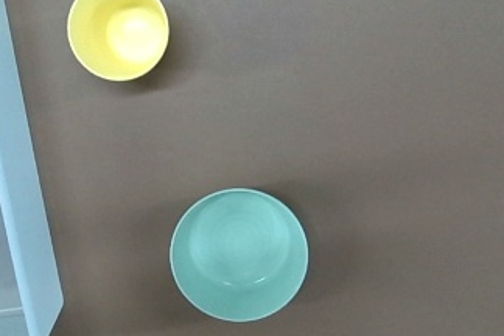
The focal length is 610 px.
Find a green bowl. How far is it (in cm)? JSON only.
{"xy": [240, 245], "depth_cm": 56.6}
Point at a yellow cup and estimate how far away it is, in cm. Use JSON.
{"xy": [115, 25], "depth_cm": 52.7}
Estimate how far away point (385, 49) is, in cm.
53.3
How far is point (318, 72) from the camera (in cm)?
53.7
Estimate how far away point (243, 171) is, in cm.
55.3
